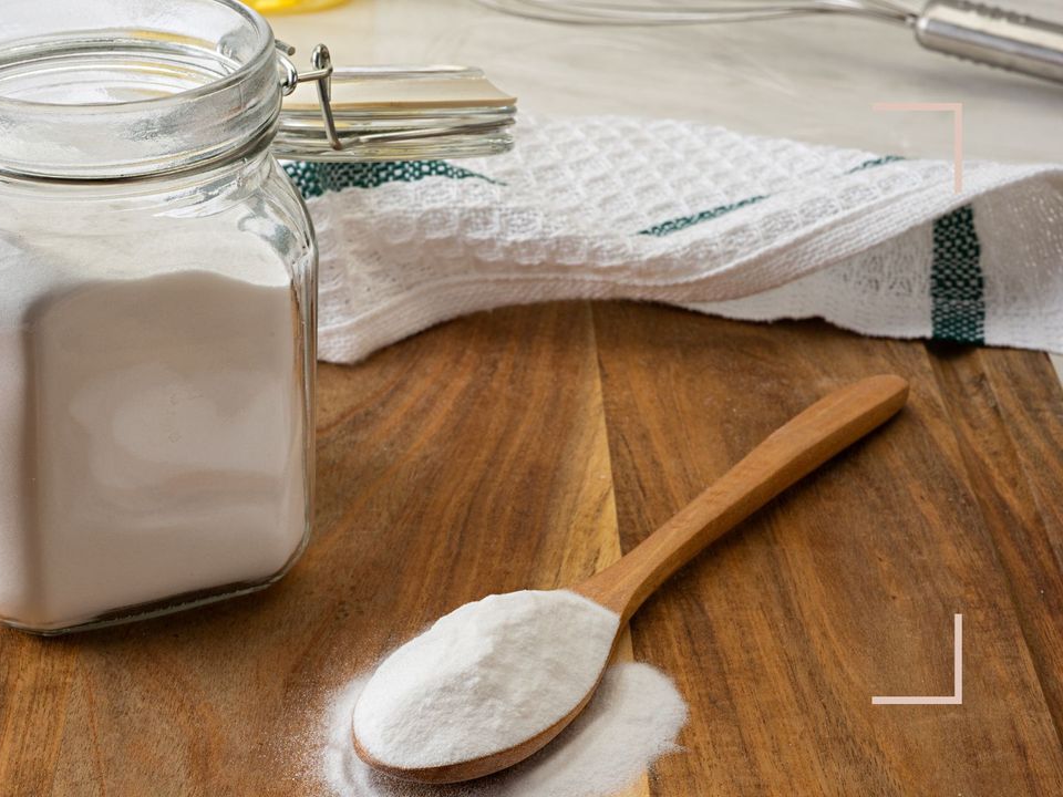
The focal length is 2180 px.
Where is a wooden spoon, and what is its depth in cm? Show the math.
Pixel: (700, 532)
Endpoints: (408, 778), (887, 374)
Size in pixels = sqrt((887 - 408)^2 + (778 - 374)^2) = 627 px
True size: about 16.7 cm
Depth = focal length * true size / size in pixels = 2180 * 16.7 / 627 = 58.1 cm
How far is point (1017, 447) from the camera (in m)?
0.620
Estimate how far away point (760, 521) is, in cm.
58.5
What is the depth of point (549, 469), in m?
0.602
